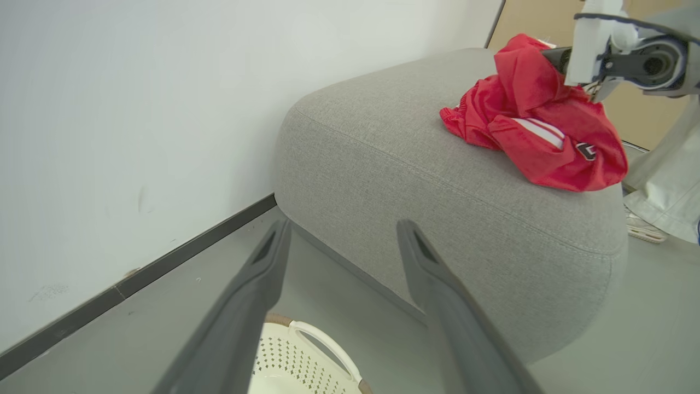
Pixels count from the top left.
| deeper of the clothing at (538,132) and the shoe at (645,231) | The shoe. |
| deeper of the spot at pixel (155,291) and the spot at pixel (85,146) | The spot at pixel (155,291). |
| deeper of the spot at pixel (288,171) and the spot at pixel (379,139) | The spot at pixel (288,171). |
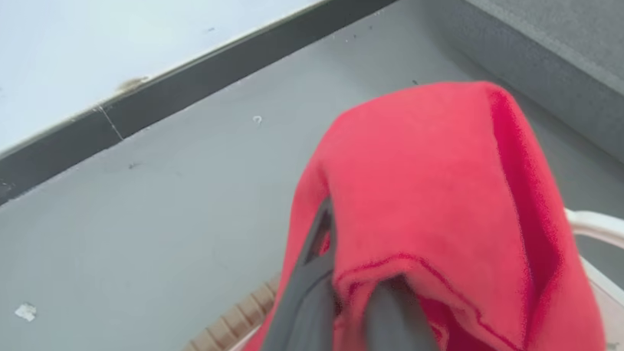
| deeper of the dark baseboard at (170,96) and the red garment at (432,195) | The dark baseboard. |
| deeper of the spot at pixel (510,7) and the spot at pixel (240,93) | The spot at pixel (240,93). |
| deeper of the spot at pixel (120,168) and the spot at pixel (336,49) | The spot at pixel (336,49). |
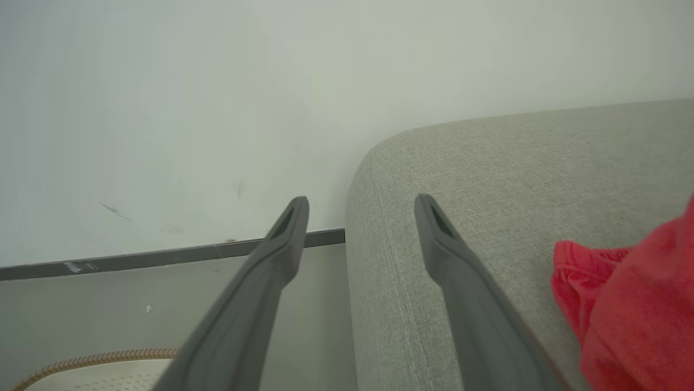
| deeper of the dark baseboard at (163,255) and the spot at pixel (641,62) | The dark baseboard at (163,255). |
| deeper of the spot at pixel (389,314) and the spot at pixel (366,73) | The spot at pixel (366,73). |
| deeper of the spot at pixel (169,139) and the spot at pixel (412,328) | The spot at pixel (169,139). |
